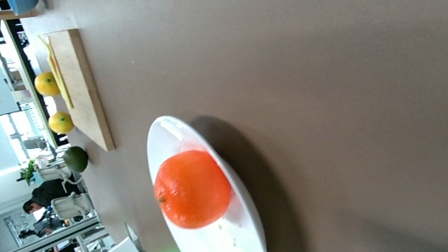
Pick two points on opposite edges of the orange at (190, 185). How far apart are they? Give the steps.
True size ≈ 6.8 cm
Opposite edges: (175, 155), (209, 223)
Size in the image = √((209 − 175)² + (223 − 155)²) = 76 px
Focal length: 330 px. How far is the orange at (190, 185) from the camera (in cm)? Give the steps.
Depth = focal length × true size / size in the image = 330 × 6.8 / 76 = 29.5 cm
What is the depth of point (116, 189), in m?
0.835
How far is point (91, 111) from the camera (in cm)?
65.7
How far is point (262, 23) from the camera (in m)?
0.208
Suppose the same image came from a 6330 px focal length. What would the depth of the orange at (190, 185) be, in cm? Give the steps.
Depth = focal length × true size / size in the image = 6330 × 6.8 / 76 = 566.4 cm
